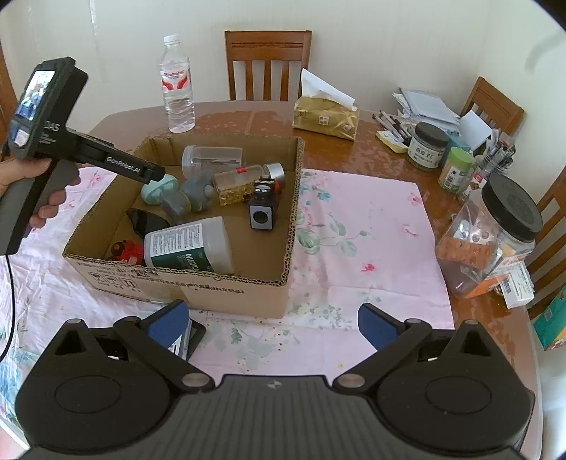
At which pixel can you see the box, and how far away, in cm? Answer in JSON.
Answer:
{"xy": [226, 287], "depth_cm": 21.8}

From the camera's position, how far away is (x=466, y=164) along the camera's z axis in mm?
355

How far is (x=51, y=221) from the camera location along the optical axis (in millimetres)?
353

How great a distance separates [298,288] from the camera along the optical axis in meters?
0.29

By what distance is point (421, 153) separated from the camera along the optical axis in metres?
0.42

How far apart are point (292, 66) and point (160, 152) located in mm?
937

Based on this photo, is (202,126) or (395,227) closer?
(395,227)

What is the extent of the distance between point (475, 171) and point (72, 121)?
2.02m

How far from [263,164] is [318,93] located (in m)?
0.21

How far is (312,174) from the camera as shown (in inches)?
16.39

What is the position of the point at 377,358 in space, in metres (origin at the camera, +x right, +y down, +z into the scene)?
(0.029, 0.033, 0.065)

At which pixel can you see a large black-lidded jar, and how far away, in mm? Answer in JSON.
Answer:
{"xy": [495, 230], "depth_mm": 210}

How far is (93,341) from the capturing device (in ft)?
0.21

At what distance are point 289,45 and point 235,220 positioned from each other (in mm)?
1030

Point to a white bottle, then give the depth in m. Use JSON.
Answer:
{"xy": [189, 246], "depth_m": 0.235}

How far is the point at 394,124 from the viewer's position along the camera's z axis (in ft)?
1.75

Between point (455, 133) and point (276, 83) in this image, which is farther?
point (276, 83)

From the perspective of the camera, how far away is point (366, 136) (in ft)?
1.68

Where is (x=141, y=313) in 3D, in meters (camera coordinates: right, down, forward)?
(-0.151, 0.081, 0.267)

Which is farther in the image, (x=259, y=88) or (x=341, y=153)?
(x=259, y=88)
